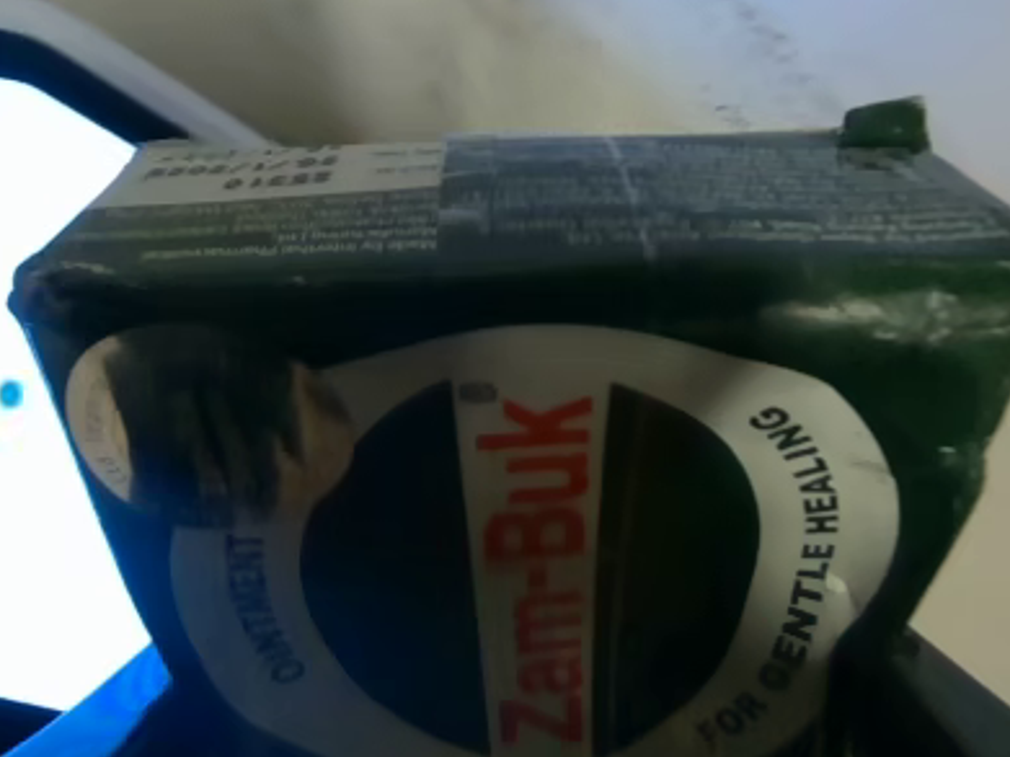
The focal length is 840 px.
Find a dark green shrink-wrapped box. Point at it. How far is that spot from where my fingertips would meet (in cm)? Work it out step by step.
Where the fingertips would meet: pixel (509, 643), depth ≈ 9.5 cm
Dark green shrink-wrapped box: pixel (533, 404), depth ≈ 5.5 cm
Ahead = object depth - fingertip depth = 5.5 - 9.5 = -4.0 cm
Right of the fingertips ≈ 0.2 cm
Down from the fingertips ≈ -3.0 cm
Distance = sqrt(ahead^2 + right^2 + down^2) = sqrt((-4.0)^2 + 0.2^2 + (-3.0)^2) = 5.0 cm
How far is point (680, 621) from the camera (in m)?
0.064
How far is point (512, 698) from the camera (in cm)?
6.7
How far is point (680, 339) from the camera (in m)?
0.052
